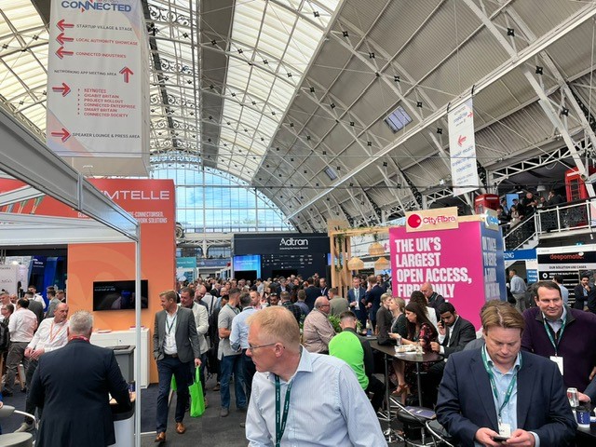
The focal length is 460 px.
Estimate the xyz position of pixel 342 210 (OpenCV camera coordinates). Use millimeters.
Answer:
(2781, -790, 28641)

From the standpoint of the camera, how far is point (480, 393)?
1.93 m

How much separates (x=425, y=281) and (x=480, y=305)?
95cm

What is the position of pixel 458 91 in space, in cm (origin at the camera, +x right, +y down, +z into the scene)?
(474, -389, 1344)

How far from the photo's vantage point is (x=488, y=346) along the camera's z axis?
1.96 meters

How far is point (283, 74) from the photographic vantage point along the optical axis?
19000mm

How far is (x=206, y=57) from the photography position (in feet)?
62.7

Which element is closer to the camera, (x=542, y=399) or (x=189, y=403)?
(x=542, y=399)

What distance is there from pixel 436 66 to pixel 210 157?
25003 millimetres

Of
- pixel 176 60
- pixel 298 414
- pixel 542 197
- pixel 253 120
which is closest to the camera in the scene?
pixel 298 414

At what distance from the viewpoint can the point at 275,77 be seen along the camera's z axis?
65.7 feet

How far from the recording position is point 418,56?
13.7m

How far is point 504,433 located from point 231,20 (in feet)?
55.0

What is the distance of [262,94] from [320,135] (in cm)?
361

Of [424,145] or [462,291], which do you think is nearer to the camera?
[462,291]

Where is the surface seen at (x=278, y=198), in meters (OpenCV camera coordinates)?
(-1.59, -2.05, 37.91)

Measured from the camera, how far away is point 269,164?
31.3 meters

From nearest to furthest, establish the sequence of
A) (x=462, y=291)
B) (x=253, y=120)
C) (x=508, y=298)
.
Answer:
(x=462, y=291)
(x=508, y=298)
(x=253, y=120)

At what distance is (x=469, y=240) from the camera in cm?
718

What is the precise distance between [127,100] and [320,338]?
12.0 feet

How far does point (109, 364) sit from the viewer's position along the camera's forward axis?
9.34ft

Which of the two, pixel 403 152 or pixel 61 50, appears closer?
pixel 61 50

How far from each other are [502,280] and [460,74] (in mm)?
7443
